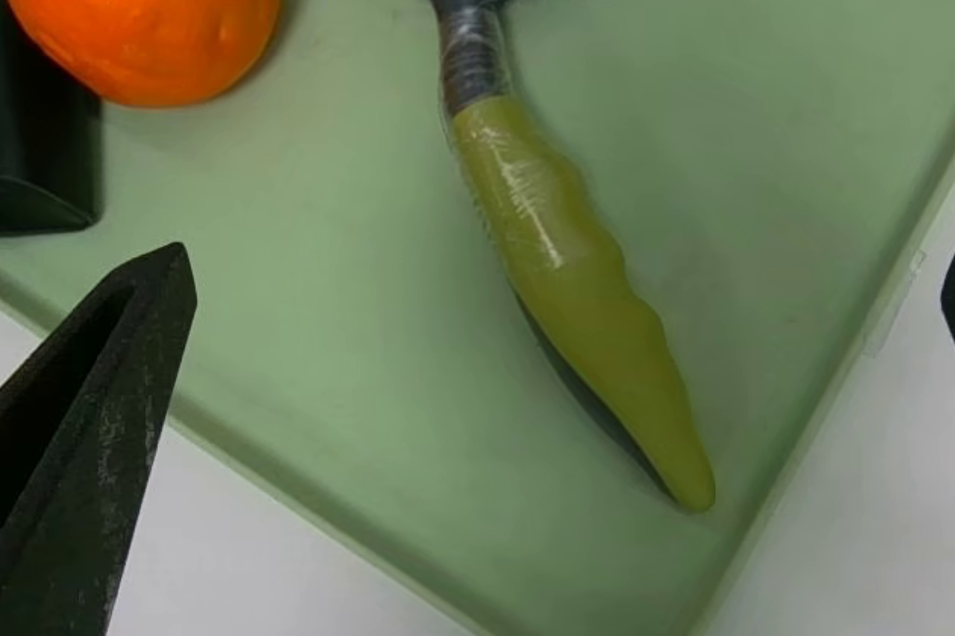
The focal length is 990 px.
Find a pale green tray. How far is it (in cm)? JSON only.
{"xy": [766, 88], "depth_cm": 26.8}
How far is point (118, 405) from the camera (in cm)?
9.3
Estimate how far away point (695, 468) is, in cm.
23.3
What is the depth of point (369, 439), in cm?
27.7
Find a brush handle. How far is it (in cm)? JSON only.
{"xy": [598, 323], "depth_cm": 24.0}
